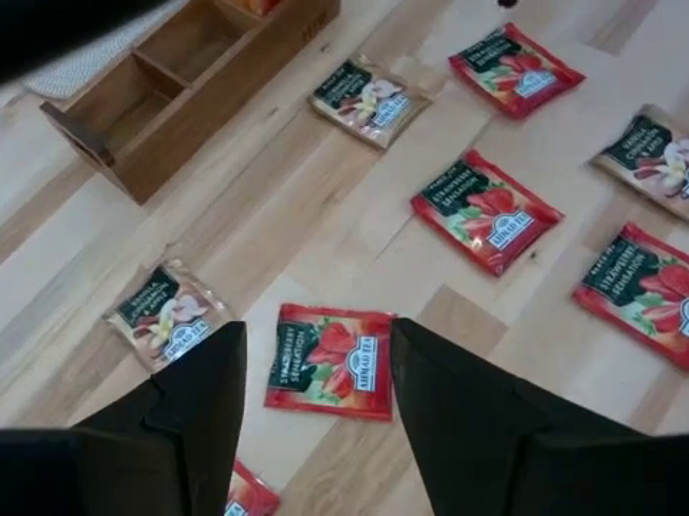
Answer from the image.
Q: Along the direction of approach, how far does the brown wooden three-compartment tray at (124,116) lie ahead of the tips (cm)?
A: 29.8 cm.
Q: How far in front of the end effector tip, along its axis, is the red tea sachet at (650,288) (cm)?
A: 15.8 cm.
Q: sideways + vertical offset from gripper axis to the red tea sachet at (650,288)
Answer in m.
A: Right by 0.212 m, down by 0.053 m.
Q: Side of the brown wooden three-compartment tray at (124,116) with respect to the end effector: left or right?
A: Left.
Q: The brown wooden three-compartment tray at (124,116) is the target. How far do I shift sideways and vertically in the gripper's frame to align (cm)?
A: Left by 13.7 cm, up by 3.8 cm.
